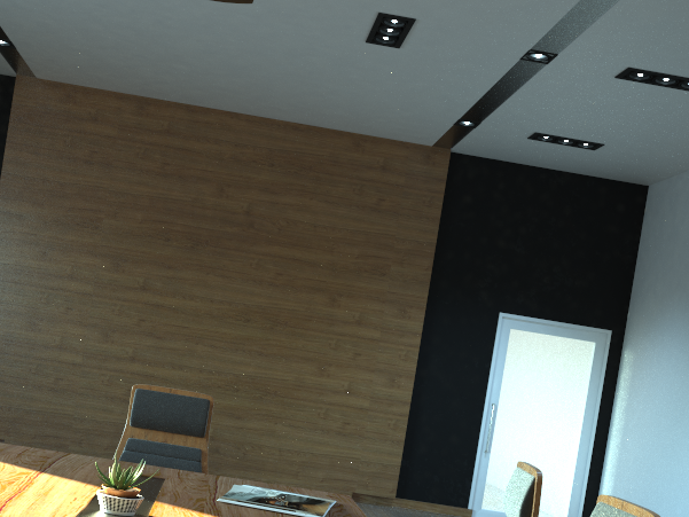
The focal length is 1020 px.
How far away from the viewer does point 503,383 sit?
10605 millimetres

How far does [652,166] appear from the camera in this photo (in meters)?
10.1

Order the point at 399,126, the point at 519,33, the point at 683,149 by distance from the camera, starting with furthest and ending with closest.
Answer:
the point at 399,126
the point at 683,149
the point at 519,33

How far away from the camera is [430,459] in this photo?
1042 centimetres

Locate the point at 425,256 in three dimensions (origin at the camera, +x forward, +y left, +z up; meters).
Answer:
(10.50, -0.83, 0.02)

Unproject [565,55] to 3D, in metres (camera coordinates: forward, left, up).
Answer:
(7.31, -1.52, 1.38)

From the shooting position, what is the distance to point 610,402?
10691 mm

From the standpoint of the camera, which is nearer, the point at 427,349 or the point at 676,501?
the point at 676,501

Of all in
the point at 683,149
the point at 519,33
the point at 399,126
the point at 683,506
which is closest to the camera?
the point at 519,33

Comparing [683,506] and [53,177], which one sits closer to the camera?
[683,506]

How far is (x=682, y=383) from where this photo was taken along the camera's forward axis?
9.22 metres

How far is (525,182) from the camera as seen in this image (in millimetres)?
10790

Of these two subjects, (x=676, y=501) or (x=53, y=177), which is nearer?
(x=676, y=501)

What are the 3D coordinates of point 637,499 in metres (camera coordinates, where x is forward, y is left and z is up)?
(9.64, -2.79, -2.29)

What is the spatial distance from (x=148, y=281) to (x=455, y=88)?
367cm

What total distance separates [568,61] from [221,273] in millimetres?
4251

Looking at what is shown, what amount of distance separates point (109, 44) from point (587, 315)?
5509mm

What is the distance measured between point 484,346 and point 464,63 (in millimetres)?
3688

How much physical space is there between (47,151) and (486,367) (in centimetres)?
496

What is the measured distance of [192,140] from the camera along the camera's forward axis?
33.9ft

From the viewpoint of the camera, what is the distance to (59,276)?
10054mm

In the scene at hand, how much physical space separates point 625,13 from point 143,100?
5368 mm

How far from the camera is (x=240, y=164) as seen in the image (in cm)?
1036
